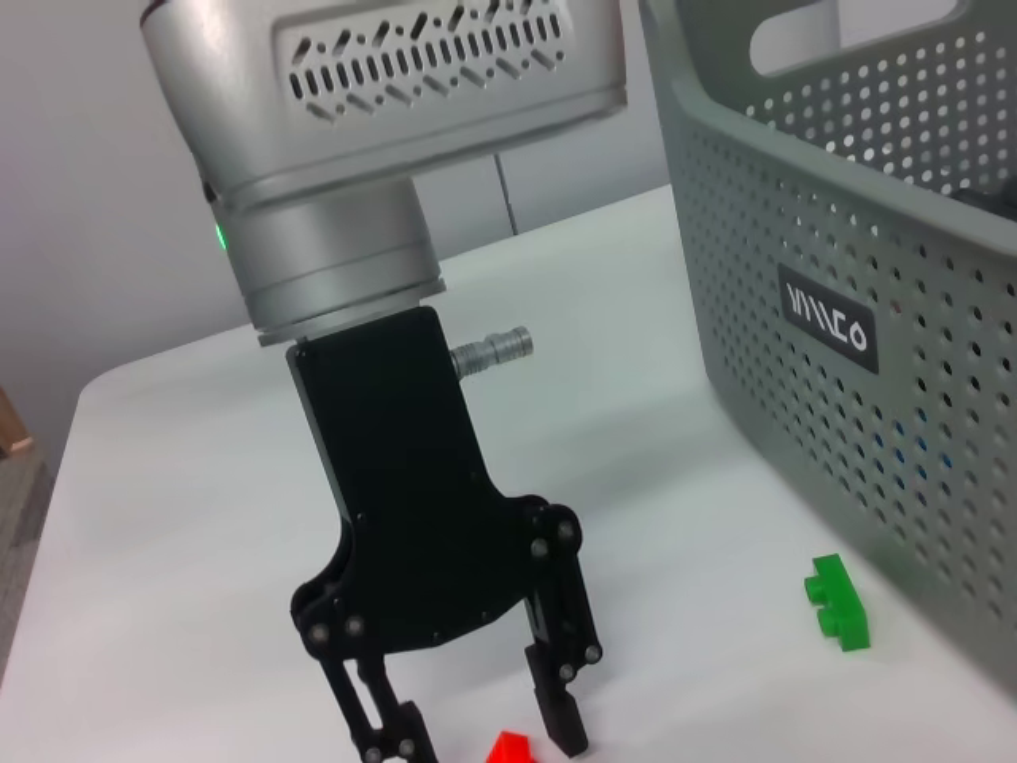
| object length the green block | 3.4 cm |
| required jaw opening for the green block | 1.5 cm |
